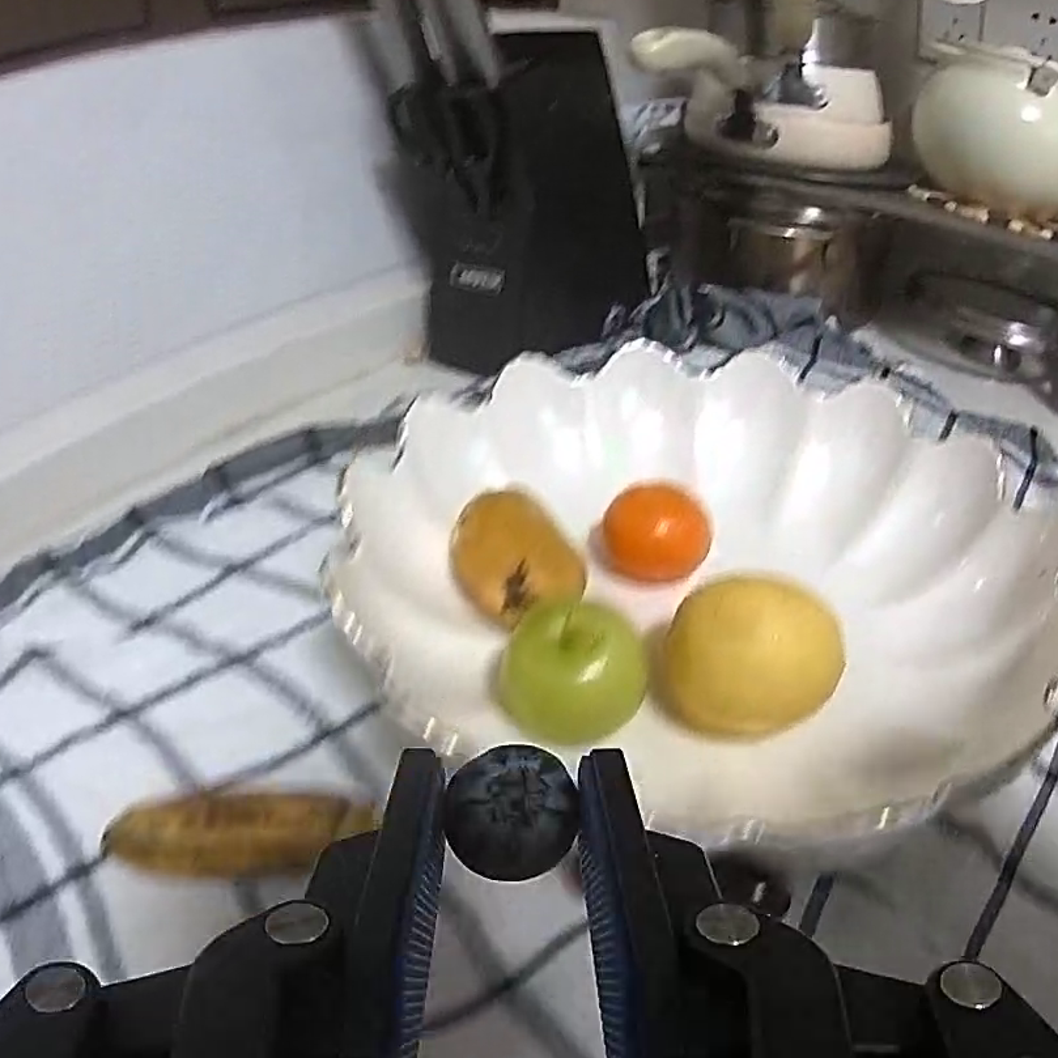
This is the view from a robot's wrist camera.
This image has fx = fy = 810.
Out of the green apple seen at column 573, row 674 and the white scalloped bowl seen at column 944, row 585, closest to the camera is the green apple.
The width across the green apple seen at column 573, row 674 works out to 0.048 metres.
